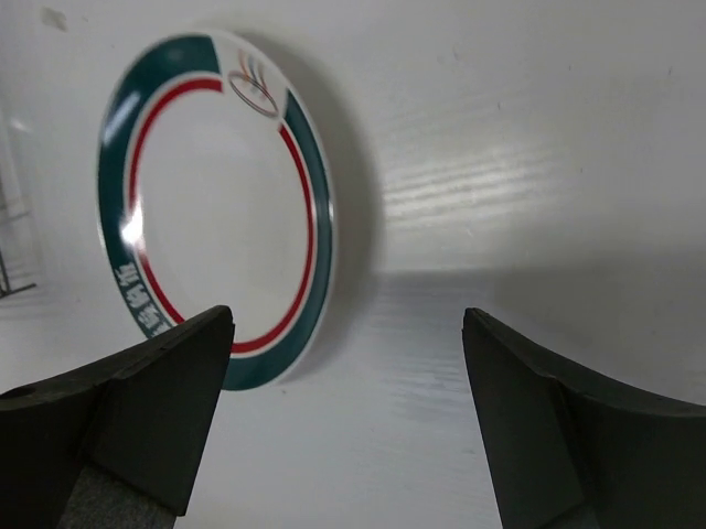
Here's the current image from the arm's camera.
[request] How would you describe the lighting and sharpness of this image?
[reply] The lighting is rather dim with bright reflections on the shiny surfaces, and the image is slightly soft.
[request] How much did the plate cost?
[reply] Can't tell from the photo.
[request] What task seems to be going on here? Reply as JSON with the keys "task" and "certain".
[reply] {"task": "possibly reaching for or placing a plate on a white surface", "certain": false}
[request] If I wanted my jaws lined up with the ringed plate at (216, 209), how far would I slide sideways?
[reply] Left by 0.070 m
